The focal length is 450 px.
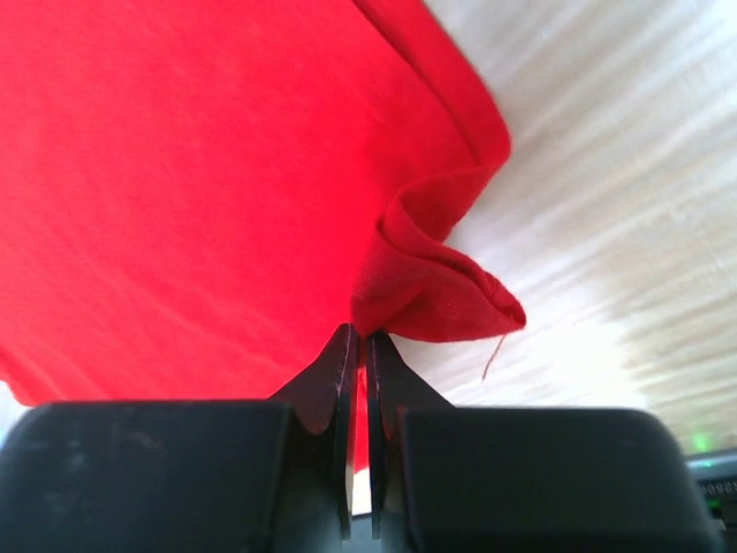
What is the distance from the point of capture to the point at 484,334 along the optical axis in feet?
0.493

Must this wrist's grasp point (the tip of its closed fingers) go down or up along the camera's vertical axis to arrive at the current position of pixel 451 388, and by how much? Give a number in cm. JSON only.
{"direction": "down", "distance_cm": 3.7}

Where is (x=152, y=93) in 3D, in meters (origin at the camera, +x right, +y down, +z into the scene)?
(-0.095, -0.079, 0.194)

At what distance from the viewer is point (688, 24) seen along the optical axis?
111 mm

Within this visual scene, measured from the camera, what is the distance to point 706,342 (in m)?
0.154

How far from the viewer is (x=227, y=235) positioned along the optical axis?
0.225 m

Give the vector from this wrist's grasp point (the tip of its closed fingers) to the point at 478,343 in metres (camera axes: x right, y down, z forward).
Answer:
(0.050, 0.012, 0.048)

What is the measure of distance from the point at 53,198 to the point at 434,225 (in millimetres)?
247

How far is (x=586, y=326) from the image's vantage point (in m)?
0.171

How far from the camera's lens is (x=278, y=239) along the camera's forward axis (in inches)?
8.32

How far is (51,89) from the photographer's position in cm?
22.0

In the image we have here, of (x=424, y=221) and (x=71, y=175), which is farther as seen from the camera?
(x=71, y=175)

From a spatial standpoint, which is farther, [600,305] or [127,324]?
[127,324]

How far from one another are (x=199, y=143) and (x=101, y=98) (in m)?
0.057

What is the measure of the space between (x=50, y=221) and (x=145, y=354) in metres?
0.113

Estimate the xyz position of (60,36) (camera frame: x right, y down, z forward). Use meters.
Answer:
(-0.137, -0.106, 0.198)

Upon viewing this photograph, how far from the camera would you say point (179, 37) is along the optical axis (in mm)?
172

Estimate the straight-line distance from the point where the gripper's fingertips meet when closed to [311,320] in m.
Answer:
0.090

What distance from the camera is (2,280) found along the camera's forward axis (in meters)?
0.379

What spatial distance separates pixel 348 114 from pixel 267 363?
0.168m

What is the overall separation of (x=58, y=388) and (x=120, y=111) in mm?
393

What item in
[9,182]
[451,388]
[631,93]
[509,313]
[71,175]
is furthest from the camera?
[9,182]

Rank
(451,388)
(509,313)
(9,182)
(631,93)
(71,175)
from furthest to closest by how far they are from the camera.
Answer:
(9,182) → (71,175) → (451,388) → (509,313) → (631,93)

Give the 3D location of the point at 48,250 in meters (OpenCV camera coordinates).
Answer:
(-0.226, -0.018, 0.314)

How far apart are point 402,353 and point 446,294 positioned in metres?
0.087

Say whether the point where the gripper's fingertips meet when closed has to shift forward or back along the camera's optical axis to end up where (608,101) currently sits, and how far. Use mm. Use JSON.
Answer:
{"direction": "back", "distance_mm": 22}

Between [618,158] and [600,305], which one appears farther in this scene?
[600,305]
